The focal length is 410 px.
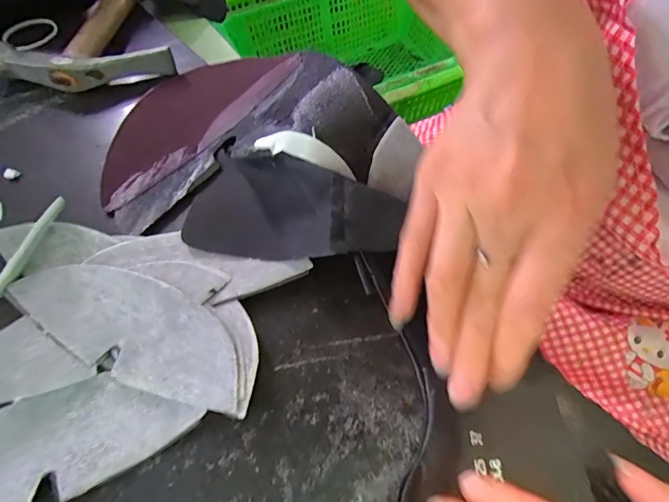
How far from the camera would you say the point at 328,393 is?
0.21 m

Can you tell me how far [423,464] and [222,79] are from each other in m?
0.30

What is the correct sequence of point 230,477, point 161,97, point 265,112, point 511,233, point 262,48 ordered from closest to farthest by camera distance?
point 511,233
point 230,477
point 265,112
point 161,97
point 262,48

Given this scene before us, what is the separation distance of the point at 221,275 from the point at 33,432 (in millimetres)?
116

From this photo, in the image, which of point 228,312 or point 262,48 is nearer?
point 228,312

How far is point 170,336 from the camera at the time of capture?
213mm

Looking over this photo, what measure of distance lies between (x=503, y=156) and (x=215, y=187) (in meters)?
0.18

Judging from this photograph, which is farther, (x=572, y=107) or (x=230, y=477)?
(x=230, y=477)

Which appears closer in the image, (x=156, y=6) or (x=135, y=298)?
(x=135, y=298)

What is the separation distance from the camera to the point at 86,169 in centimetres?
30.6

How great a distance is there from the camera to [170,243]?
24.7 cm

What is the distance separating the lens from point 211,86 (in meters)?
0.32

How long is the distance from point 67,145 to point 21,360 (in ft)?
0.57

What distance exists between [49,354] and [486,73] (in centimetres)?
25.5

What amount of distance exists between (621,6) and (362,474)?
244 millimetres

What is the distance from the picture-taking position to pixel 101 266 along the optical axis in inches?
9.25

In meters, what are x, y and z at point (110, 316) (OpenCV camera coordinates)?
(-0.121, 0.035, 0.220)

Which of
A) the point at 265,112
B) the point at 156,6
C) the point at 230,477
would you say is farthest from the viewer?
the point at 156,6

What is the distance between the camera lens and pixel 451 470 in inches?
7.20

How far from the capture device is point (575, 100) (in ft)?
0.55

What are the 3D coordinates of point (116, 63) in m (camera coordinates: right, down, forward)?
(-0.172, -0.148, 0.321)

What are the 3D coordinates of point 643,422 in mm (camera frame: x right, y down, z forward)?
(222, 123, 291)

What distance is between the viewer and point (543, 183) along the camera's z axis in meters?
0.16
